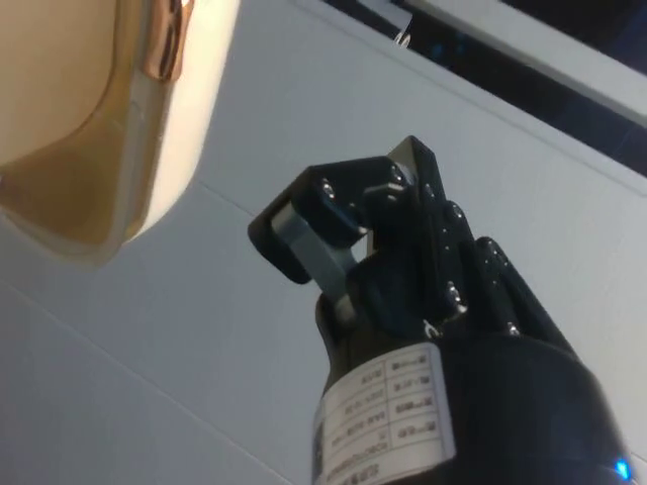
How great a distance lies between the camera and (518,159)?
826 millimetres

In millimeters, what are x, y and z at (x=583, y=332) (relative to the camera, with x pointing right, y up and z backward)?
(365, -113, -876)

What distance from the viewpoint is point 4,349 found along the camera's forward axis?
3.504 feet

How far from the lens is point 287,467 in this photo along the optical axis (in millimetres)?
1009

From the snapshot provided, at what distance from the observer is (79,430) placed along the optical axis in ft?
3.56

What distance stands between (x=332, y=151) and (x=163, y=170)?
567 millimetres

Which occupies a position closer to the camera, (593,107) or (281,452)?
(593,107)

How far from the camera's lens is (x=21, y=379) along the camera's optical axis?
107.8 centimetres

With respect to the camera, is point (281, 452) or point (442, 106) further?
point (281, 452)

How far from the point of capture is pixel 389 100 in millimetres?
833

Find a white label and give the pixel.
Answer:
[389,418]

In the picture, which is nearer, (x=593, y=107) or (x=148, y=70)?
(x=148, y=70)

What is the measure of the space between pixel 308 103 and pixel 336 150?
2.91 inches

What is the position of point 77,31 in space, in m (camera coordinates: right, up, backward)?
(-0.165, 0.147, -0.412)

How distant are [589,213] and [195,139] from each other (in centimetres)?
64.8

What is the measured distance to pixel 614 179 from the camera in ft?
2.63

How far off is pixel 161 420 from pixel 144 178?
32.30 inches

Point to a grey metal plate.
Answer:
(308, 244)

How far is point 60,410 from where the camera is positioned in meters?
1.08
